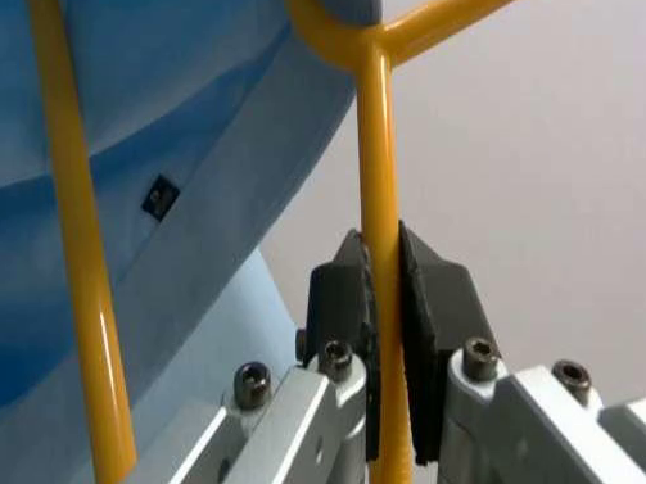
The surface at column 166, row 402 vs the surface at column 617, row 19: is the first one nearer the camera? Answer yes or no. yes
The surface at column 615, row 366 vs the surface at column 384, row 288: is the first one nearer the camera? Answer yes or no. no
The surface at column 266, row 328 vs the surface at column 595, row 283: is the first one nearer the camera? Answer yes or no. yes
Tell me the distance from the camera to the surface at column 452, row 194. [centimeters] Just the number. 73.2
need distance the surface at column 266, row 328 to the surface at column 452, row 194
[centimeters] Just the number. 37.5
